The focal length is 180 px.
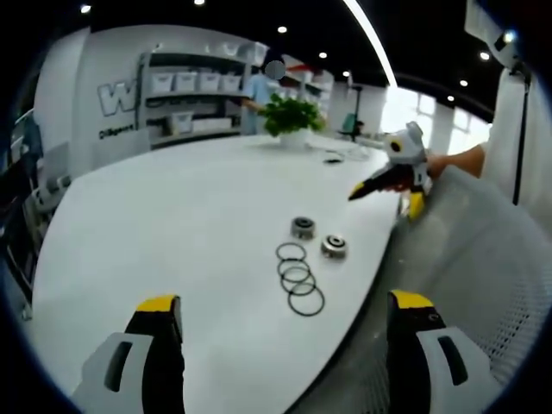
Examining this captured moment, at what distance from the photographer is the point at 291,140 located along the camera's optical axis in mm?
920

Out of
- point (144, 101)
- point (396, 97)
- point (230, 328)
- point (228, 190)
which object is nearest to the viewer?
point (230, 328)

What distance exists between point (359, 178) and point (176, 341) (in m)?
0.685

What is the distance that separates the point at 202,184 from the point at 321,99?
4.561 meters

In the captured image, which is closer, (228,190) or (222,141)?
(228,190)

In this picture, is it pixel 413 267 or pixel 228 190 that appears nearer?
pixel 413 267

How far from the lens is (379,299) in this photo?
20.4 centimetres

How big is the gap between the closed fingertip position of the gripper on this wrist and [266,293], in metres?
0.093

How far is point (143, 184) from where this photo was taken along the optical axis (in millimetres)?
436

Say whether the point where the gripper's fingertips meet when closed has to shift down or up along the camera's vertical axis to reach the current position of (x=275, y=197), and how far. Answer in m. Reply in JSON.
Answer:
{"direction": "up", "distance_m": 0.088}

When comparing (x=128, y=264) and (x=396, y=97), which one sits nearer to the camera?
(x=128, y=264)

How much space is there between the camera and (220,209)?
1.159 feet

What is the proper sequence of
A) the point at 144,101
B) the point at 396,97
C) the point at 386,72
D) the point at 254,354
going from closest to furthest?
the point at 254,354 < the point at 144,101 < the point at 386,72 < the point at 396,97

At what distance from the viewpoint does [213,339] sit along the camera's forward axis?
5.45 inches

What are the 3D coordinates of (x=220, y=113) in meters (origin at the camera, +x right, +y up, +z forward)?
(-1.015, 1.622, 2.632)

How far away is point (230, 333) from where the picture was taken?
0.485 feet

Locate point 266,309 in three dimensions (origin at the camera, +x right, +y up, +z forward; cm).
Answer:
(-1.7, -10.7, 18.0)

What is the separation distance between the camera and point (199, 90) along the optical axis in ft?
5.703

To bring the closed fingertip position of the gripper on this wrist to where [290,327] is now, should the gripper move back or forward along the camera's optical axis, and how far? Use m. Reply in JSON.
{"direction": "forward", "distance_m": 0.046}

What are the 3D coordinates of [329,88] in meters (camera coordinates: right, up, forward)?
(1.257, 3.189, 3.898)

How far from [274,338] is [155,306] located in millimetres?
123

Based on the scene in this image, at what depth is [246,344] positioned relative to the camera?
140 mm

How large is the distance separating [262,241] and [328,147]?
1100mm

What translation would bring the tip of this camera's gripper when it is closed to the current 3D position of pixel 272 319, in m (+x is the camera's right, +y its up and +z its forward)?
(-0.013, -0.055, 0.053)

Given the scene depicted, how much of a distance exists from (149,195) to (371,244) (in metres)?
0.509

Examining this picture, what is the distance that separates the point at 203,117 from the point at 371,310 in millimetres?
3094

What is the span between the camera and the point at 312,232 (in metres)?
0.298
